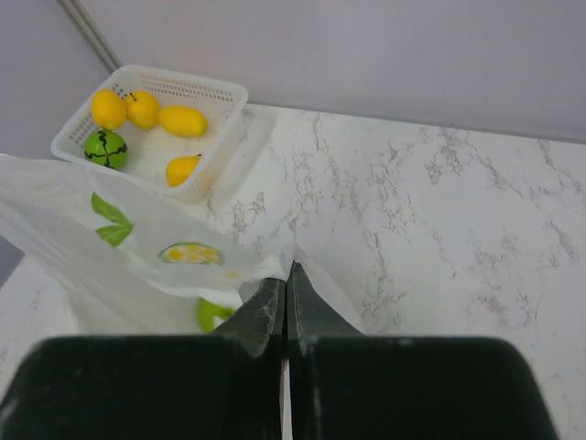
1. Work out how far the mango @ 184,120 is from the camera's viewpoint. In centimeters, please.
74 centimeters
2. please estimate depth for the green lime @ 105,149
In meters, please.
0.71 meters
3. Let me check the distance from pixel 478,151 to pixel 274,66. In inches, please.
17 inches
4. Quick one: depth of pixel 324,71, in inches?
27 inches
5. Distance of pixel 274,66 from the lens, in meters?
0.72 meters
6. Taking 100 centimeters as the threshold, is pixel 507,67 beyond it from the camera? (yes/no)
No
